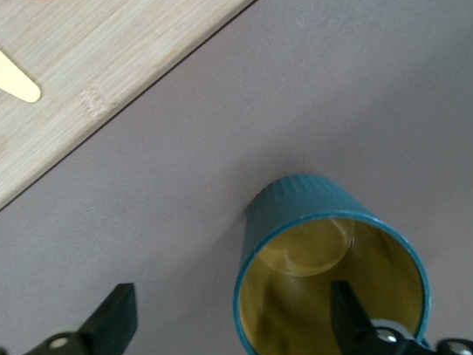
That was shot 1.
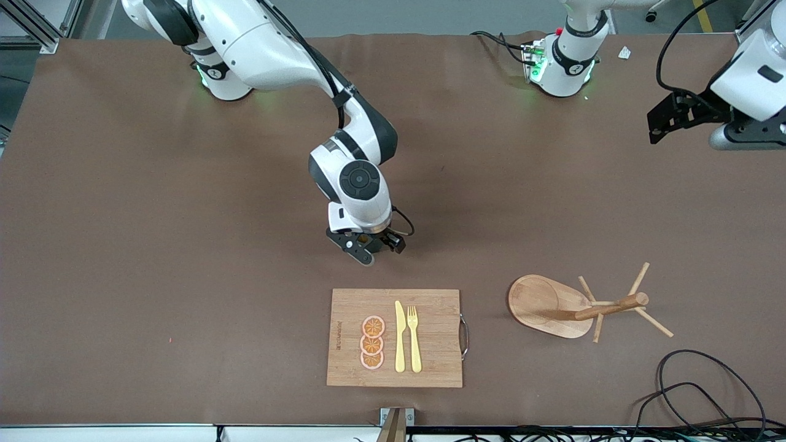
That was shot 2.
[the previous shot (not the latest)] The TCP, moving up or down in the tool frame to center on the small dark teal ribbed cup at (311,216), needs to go four centimetres up.
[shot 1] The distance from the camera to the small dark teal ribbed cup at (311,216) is fourteen centimetres.
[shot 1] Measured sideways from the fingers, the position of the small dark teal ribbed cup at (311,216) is three centimetres right.
